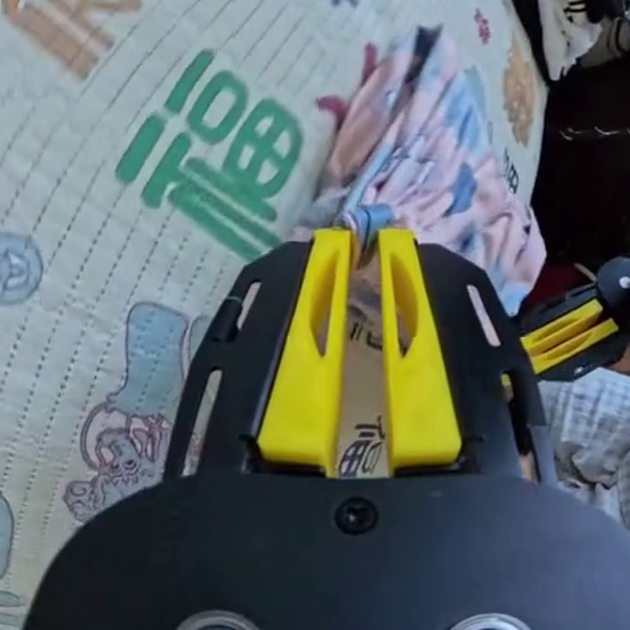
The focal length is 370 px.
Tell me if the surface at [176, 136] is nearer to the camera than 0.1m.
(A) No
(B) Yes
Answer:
A
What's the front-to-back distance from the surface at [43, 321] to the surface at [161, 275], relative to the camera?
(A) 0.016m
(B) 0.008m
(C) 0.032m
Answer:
C
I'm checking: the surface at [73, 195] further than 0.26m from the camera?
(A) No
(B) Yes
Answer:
A
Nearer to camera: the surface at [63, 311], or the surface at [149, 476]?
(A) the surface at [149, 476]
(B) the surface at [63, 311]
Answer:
B
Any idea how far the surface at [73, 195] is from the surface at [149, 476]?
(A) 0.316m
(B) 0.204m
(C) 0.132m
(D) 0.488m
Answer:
C
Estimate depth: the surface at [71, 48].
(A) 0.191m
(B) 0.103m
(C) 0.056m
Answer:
B
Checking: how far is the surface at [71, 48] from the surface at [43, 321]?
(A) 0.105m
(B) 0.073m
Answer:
A
